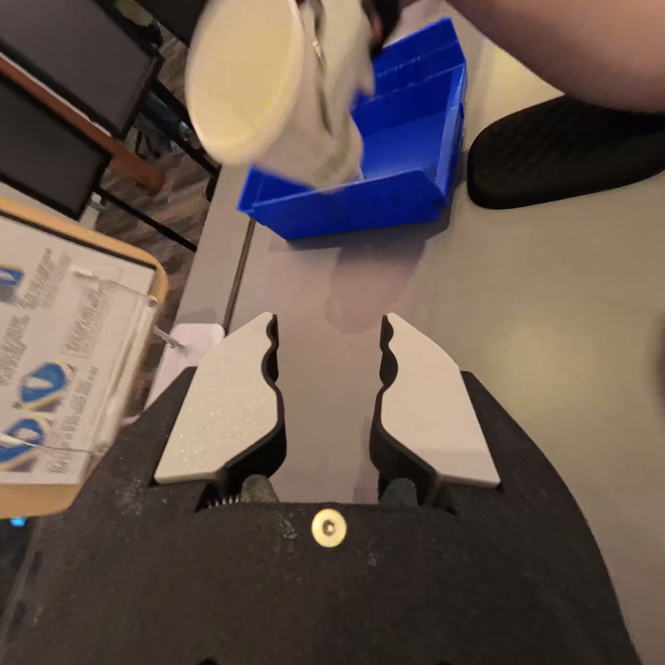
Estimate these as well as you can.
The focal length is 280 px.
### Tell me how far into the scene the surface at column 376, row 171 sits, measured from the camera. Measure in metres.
It's roughly 0.44 m from the lens.

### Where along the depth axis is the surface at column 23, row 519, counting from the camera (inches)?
The camera is 85 in from the surface at column 23, row 519.

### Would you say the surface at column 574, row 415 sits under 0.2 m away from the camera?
nope

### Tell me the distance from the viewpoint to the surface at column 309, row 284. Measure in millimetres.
Roughly 446 mm.

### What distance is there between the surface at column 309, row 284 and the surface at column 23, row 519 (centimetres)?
roughly 330 cm

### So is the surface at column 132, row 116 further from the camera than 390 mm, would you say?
yep

